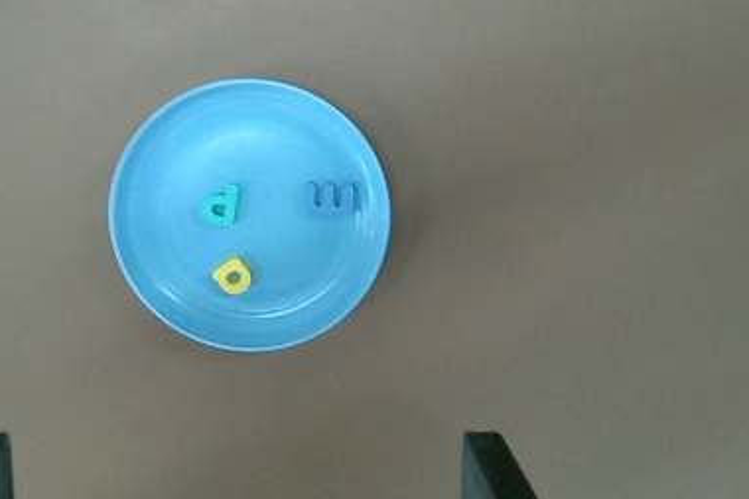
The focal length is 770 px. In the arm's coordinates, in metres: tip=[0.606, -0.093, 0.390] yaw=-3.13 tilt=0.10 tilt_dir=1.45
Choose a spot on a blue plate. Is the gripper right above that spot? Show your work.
Blue plate: at (243, 144)
Going straight down, the gripper lands at: (280, 145)
Gap right in the picture: about -0.027 m
Gap up in the picture: about 0.000 m
Picture right, in the arm's axes = (cos(yaw), sin(yaw)) = (cos(-3.13), sin(-3.13)) = (-1.000, -0.012)
Picture up, in the arm's axes = (-sin(yaw), cos(yaw)) = (0.012, -1.000)
Move = gap right * picture right + gap up * picture up = -0.027 * (-1.000, -0.012) + 0.000 * (0.012, -1.000) = (0.027, 0.000) m
Target = tip + move = (0.606, -0.093) + (0.027, 0.000) = (0.633, -0.093) m
Length of the move = sqrt(0.027^2 + 0.000^2) = 0.027 m
Lined up (within 0.02 m)? 0.027 >= 0.02, so no
